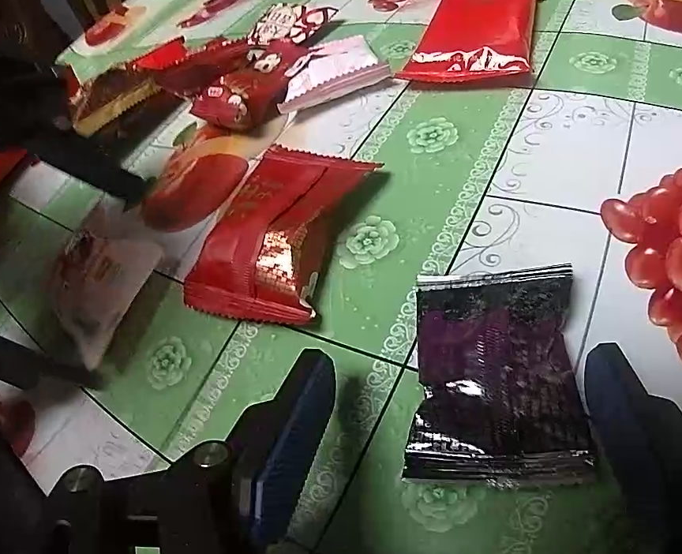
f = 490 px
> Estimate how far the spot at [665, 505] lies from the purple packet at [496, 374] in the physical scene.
A straight line from the purple packet at [496, 374] to the spot at [665, 505] would be 55 millimetres long.
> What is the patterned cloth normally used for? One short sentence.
It is used to cover and protect a table.
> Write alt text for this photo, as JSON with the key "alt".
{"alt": "Gripper jaws around a small shiny packet, with other packets on a green and white patterned tablecloth"}
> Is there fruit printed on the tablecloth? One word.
Yes
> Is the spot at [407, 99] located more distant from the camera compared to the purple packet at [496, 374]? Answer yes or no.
yes
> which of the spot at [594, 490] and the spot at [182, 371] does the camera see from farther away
Of the two, the spot at [594, 490] and the spot at [182, 371], the farther is the spot at [182, 371].
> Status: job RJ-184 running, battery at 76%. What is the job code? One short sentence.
The job code is RJ-184.
